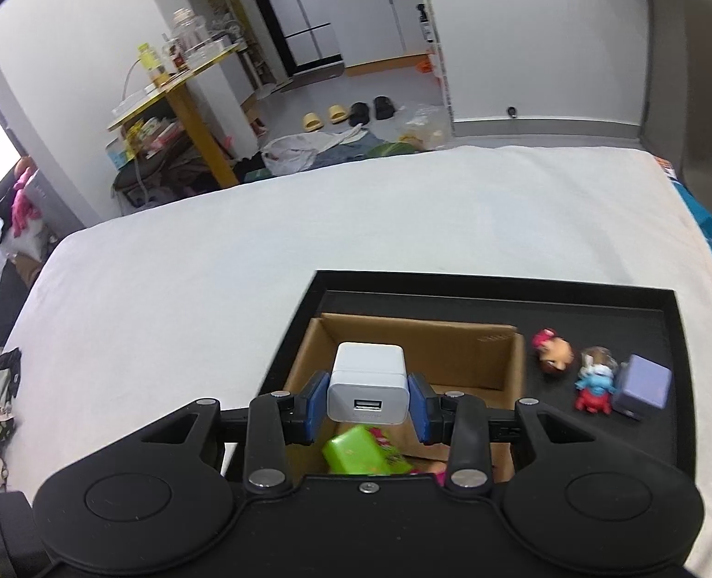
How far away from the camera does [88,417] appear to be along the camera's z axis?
370 mm

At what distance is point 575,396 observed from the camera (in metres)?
0.230

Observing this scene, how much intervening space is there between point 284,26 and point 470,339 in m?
3.033

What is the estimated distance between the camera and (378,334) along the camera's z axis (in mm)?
234

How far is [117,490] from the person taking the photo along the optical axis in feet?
0.142

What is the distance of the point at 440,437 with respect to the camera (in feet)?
0.295

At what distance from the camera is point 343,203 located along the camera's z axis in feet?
1.567

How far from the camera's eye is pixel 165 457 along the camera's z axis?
5.7 cm

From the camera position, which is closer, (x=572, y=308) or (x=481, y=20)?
(x=572, y=308)

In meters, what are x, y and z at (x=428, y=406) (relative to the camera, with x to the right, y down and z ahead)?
(0.021, 0.034, 0.095)

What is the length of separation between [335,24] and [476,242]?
89.70 inches

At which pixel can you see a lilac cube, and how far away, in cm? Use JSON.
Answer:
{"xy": [642, 382], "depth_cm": 18.3}

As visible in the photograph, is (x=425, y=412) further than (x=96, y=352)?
No

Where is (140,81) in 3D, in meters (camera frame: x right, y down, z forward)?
(-0.993, -0.956, 1.132)

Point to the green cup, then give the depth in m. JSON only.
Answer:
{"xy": [359, 453], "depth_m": 0.197}

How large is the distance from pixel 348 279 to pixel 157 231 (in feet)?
1.656

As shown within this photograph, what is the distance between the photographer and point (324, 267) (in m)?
0.408

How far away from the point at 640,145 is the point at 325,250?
143.2 centimetres

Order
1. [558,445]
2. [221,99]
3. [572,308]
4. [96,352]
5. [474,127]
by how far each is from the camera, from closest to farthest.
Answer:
[558,445], [572,308], [96,352], [474,127], [221,99]

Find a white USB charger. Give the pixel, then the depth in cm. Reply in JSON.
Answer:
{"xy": [367, 384], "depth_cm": 11.8}
